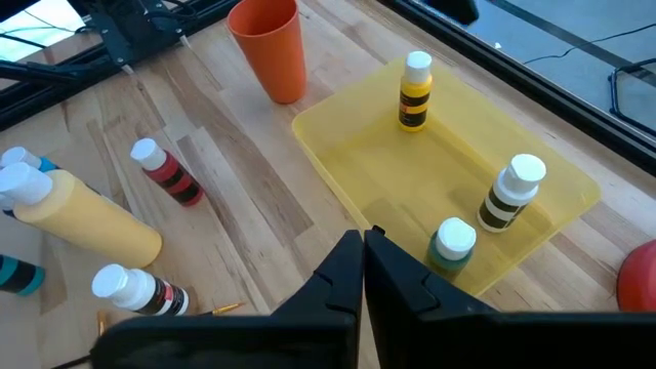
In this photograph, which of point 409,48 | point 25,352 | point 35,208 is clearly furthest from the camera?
point 409,48

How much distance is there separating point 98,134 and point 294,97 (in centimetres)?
30.6

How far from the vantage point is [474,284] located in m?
0.321

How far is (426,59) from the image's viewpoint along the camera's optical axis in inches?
13.45

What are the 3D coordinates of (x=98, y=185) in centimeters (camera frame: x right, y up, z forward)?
(-32.1, 0.1, 44.8)

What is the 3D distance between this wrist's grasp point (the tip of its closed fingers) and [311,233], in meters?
0.267

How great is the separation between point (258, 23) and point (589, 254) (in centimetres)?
45.4

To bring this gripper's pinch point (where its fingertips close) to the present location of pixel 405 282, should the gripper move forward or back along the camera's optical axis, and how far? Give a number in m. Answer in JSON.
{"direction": "back", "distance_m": 0.041}

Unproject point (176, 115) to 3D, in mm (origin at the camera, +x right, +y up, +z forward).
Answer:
(-238, 105, 497)

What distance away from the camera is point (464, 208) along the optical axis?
1.188 ft

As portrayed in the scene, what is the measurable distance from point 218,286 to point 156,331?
13.75 inches

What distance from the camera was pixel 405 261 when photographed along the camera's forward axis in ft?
0.259

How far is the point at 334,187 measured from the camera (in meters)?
0.356

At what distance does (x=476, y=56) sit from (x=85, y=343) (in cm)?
58.8

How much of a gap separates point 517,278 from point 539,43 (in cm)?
178.6

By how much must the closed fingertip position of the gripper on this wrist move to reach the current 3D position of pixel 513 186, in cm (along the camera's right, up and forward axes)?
(13.7, 1.8, 16.5)

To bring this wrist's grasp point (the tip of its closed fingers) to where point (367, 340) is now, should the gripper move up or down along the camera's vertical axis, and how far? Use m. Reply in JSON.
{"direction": "down", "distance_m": 0.126}

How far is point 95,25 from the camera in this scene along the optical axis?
1.899 ft

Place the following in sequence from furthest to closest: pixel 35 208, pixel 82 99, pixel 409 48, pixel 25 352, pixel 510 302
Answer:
pixel 82 99, pixel 409 48, pixel 25 352, pixel 510 302, pixel 35 208

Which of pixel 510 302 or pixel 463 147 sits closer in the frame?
pixel 510 302

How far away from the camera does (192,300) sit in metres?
0.349

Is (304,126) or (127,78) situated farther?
(127,78)

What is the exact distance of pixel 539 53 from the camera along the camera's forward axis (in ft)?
5.334

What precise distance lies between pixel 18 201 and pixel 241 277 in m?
0.196

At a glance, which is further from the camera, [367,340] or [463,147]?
[463,147]

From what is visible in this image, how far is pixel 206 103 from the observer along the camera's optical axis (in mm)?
502

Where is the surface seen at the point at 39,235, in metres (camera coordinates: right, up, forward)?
(-0.376, -0.063, 0.418)
